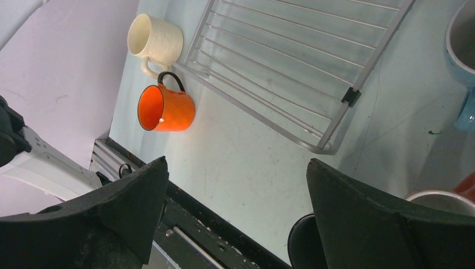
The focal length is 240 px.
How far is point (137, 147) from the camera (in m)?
0.644
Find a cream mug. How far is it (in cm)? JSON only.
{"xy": [154, 36], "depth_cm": 49.6}
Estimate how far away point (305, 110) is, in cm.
37.4
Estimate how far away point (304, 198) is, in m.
0.368
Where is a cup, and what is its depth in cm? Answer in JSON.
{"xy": [165, 107], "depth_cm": 45.2}
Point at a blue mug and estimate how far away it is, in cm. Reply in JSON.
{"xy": [460, 29], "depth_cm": 21.4}
